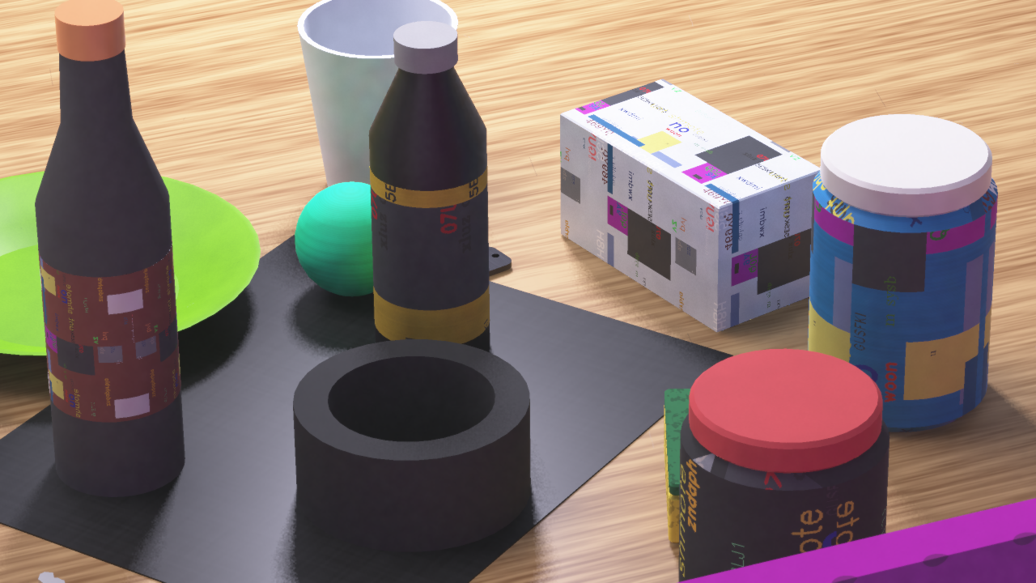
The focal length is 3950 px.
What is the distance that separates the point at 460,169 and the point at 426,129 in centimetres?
2.6

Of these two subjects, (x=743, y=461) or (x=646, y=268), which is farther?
(x=646, y=268)

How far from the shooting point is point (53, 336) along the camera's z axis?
1.781 metres

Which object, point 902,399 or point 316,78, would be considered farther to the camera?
point 316,78

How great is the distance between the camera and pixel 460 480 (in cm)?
175.4

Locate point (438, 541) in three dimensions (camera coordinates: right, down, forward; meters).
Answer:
(-0.036, 0.112, 1.765)

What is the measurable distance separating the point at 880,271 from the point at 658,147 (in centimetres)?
18.9

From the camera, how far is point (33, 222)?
6.634 ft

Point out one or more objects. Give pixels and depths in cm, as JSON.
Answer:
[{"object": "box", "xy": [688, 203], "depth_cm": 192.3}]

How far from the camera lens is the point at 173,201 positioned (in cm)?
202.2

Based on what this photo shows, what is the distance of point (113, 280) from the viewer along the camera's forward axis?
175.5cm

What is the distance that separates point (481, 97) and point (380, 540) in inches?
18.01

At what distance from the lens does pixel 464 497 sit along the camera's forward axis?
1.759 metres

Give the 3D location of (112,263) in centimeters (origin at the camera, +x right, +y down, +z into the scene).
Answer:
(-18.0, -1.2, 175.0)

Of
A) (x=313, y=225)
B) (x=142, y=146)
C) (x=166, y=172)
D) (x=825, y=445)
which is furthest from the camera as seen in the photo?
(x=166, y=172)

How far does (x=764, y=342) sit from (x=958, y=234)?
0.519 feet

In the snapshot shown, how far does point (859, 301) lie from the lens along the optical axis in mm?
1820

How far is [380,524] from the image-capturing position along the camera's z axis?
1.761 meters
